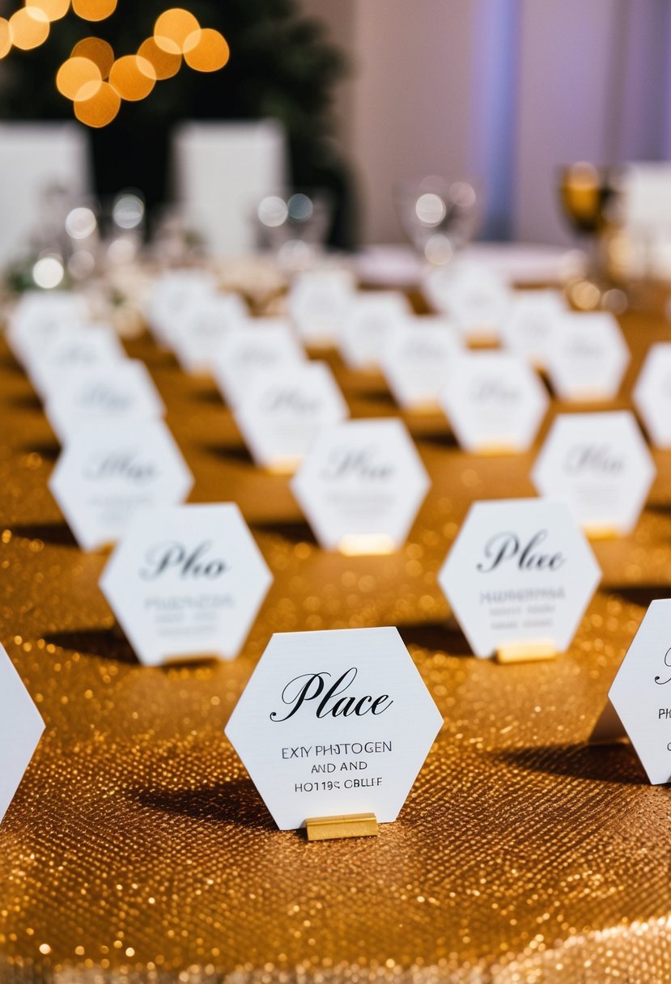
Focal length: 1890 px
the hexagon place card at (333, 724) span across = 8.8cm
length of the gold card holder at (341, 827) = 3.0cm
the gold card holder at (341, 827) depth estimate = 78.7cm
